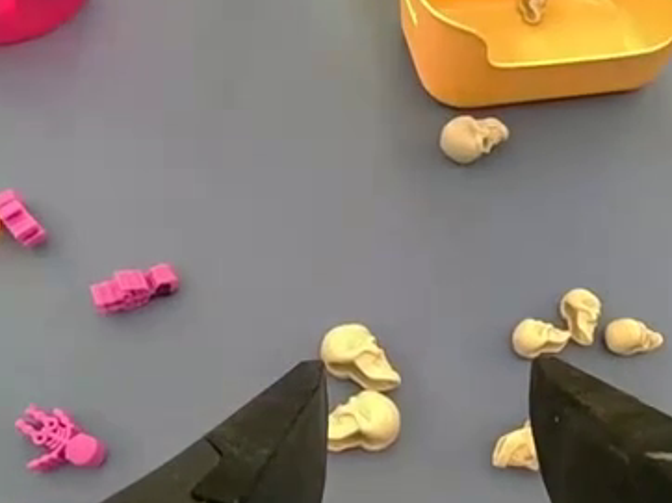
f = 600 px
Along the gripper's pointing direction, the orange tray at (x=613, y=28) lies ahead of the fingertips by 295 mm.
Along the gripper's pointing direction, the pink skeleton trinket at (x=56, y=433) lies ahead of the fingertips by 95 mm.
The orange tray is positioned to the gripper's right.
